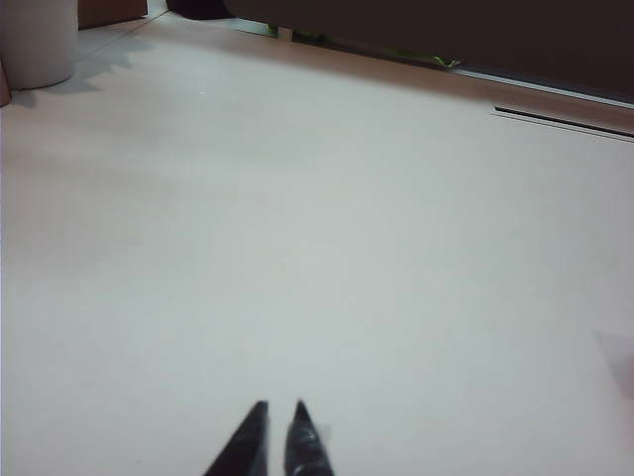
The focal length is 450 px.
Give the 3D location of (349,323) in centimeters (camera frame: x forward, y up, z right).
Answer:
(27.3, -5.1, 1.4)

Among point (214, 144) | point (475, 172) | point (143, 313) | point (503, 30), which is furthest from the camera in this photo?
point (503, 30)

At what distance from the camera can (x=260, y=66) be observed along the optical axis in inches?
23.63

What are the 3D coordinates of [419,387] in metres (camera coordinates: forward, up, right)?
(0.246, -0.081, 0.051)

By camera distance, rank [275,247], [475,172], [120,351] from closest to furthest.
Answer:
[120,351]
[275,247]
[475,172]

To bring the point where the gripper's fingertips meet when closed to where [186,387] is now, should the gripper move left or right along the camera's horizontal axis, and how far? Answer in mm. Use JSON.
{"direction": "left", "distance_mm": 59}

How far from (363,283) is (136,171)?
0.207 metres

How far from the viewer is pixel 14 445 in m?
0.189

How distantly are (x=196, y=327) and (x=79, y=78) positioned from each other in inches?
14.56

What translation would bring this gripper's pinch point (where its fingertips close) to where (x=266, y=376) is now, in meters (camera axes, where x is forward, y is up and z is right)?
(0.141, -0.034, -0.021)

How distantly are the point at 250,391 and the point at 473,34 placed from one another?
631 millimetres

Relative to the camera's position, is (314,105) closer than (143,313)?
No

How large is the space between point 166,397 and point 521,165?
1.396 feet

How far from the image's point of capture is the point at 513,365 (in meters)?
0.268

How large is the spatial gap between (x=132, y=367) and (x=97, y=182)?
0.176m

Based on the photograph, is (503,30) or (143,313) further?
(503,30)

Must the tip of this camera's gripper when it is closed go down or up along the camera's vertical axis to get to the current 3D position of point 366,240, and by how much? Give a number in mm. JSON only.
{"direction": "up", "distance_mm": 37}

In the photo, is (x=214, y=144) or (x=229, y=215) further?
(x=214, y=144)

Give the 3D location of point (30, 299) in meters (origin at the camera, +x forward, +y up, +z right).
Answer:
(0.250, -0.034, -0.163)

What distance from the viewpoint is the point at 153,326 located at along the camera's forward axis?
24.9cm

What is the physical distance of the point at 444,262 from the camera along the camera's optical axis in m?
0.336

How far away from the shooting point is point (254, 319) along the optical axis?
0.264 metres

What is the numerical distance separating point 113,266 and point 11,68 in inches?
10.99

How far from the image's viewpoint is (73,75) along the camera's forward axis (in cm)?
48.5

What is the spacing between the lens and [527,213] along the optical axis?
16.13 inches

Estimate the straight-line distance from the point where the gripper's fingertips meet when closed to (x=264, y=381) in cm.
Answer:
14.4

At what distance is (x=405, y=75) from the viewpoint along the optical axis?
0.667 meters
